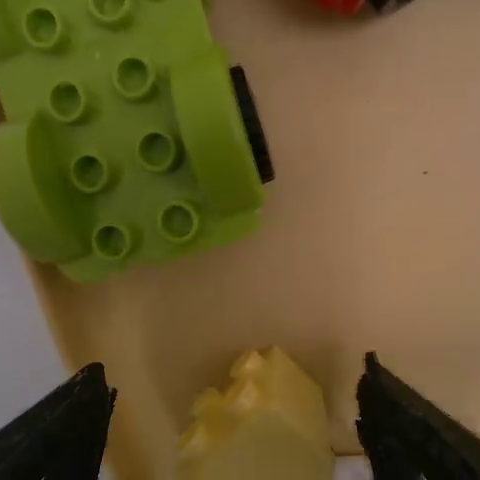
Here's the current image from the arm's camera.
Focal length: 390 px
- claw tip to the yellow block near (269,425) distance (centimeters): 1.3
